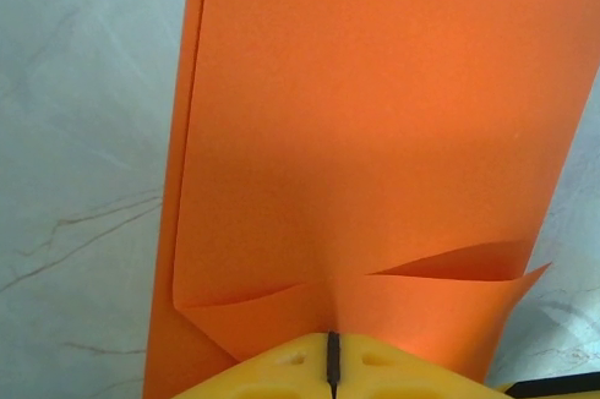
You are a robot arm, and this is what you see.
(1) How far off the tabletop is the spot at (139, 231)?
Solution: Its height is 0 millimeters.
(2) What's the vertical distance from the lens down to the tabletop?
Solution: The camera is at 60 millimeters.
